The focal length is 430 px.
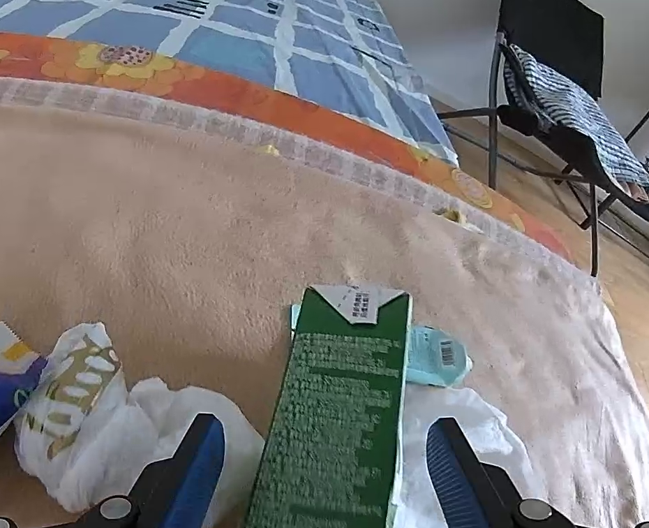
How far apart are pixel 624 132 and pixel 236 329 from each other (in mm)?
2104

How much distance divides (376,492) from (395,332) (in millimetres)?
55

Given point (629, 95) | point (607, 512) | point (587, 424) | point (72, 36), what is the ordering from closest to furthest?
point (607, 512) → point (587, 424) → point (72, 36) → point (629, 95)

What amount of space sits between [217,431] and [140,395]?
0.036 metres

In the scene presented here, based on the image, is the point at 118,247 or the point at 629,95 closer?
the point at 118,247

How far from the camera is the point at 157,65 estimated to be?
370mm

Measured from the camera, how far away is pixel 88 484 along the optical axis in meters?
0.106

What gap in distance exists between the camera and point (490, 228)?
0.383m

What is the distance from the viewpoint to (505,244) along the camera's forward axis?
377 mm

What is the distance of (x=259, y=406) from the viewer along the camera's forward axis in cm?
18.1

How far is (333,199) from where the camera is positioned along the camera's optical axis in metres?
0.299

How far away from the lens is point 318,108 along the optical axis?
431 millimetres

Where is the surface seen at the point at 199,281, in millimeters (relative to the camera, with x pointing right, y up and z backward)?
(-63, -8, -210)

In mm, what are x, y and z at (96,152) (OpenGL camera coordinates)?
(-141, 73, -236)

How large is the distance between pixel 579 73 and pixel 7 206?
1674mm

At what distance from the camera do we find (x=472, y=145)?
1.493 metres

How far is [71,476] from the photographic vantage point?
0.105m

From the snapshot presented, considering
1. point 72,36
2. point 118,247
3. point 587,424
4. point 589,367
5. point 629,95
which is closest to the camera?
point 118,247

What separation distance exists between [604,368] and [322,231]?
0.964 ft

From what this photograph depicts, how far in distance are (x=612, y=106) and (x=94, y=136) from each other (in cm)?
207.2

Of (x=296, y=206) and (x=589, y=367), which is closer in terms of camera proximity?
(x=296, y=206)

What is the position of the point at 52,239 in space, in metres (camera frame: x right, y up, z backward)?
(-0.137, 0.016, -0.187)

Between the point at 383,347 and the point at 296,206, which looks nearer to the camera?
the point at 383,347
